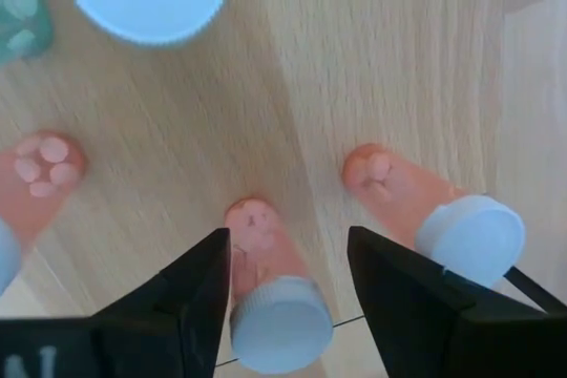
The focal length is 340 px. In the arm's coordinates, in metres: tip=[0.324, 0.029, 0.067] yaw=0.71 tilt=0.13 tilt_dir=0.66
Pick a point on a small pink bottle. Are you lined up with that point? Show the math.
Small pink bottle: at (280, 316)
Going straight down, the gripper lands at: (289, 246)
Gap right in the picture ≈ -0.008 m
Gap up in the picture ≈ -0.001 m
Picture right, in the arm's axes = (cos(yaw), sin(yaw)) = (cos(0.71), sin(0.71)) = (0.758, 0.652)
Picture up, in the arm's axes = (-sin(yaw), cos(yaw)) = (-0.652, 0.758)
Move = gap right × picture right + gap up × picture up = -0.008 × (0.758, 0.652) + (-0.001) × (-0.652, 0.758) = (-0.005, -0.006) m
New position = tip + move = (0.324, 0.029) + (-0.005, -0.006) = (0.319, 0.023) m
Distance to move = √((-0.005)² + (-0.006)²) = 0.008 m
Lined up (within 0.02 m)? 0.008 < 0.02, so yes
